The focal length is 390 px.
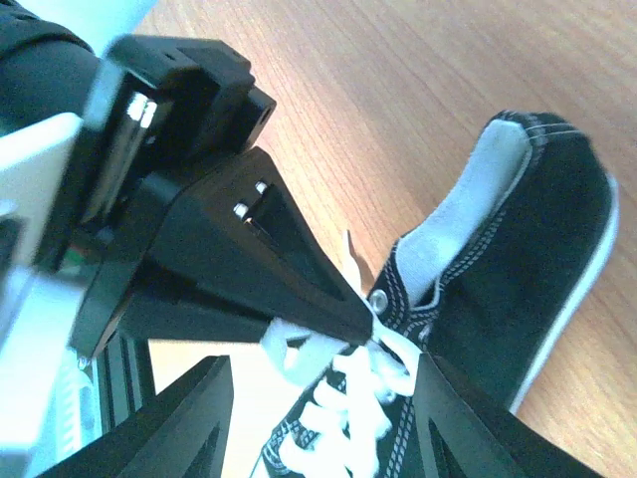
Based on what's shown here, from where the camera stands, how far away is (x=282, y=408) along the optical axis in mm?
241

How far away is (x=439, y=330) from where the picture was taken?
6.69 inches

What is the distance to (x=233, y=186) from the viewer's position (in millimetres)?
121

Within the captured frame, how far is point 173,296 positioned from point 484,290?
0.124m

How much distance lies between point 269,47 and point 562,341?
12.29 inches

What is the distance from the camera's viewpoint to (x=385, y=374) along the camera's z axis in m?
0.154

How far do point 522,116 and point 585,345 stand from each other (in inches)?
4.06

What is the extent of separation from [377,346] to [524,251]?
0.070 metres

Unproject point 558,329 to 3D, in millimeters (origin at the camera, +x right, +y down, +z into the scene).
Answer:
(97, 37, 157)

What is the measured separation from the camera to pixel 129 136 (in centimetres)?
9.6

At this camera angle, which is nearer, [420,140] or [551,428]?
[551,428]

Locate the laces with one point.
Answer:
(348, 418)

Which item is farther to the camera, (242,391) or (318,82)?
(318,82)

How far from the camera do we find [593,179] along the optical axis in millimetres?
149

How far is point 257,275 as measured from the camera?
112mm

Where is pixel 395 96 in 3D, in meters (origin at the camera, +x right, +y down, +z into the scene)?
(0.050, -0.093, 0.253)

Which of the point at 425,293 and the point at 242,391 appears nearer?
the point at 425,293

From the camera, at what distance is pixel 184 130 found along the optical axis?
11.3 cm
